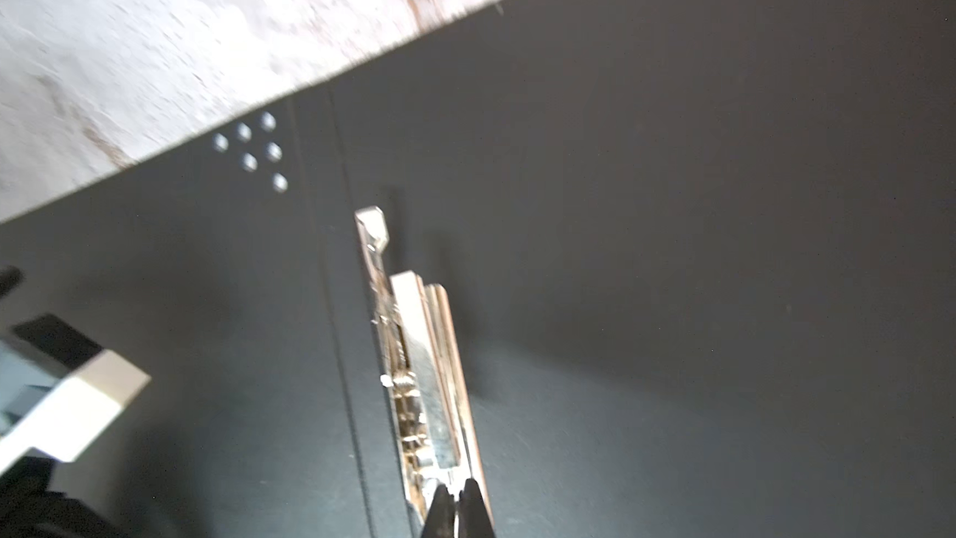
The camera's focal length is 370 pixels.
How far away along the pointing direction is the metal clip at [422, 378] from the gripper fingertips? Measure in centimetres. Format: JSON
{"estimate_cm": 5.1}

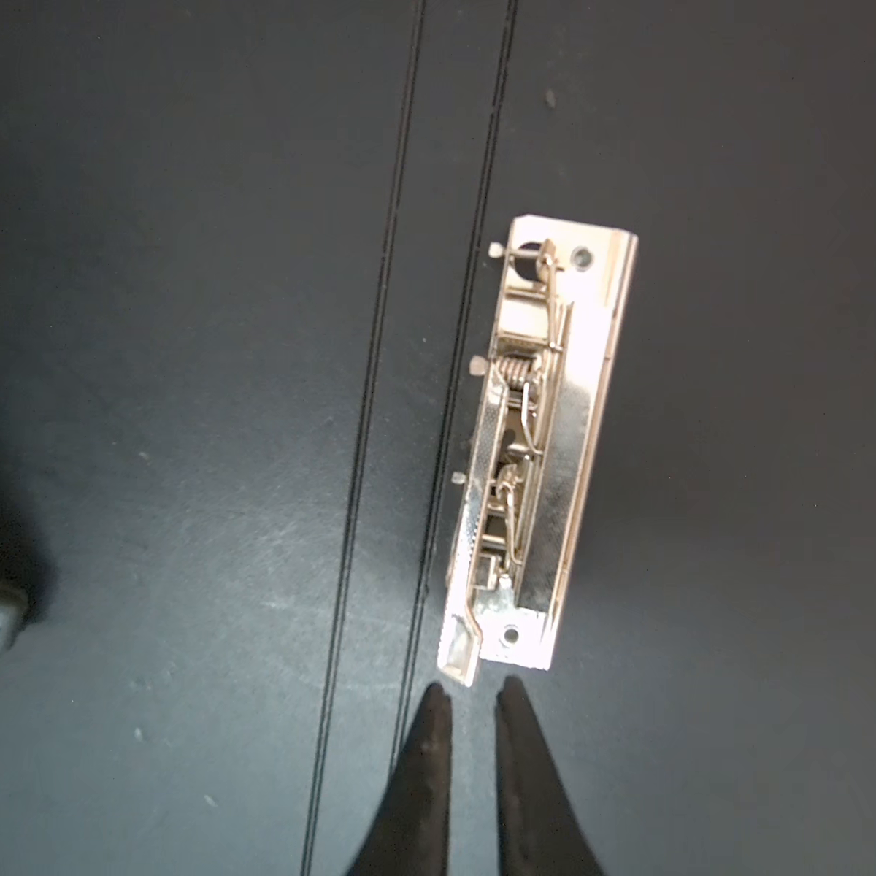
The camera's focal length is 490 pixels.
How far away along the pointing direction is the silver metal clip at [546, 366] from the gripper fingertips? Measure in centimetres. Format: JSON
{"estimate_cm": 6.2}

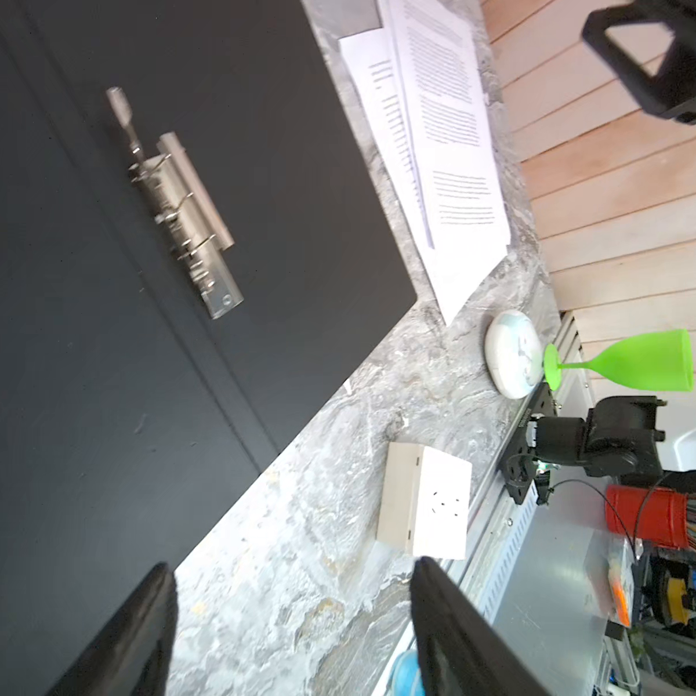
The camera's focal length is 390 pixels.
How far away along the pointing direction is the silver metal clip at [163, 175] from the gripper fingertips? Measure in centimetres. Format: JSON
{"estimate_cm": 19.5}

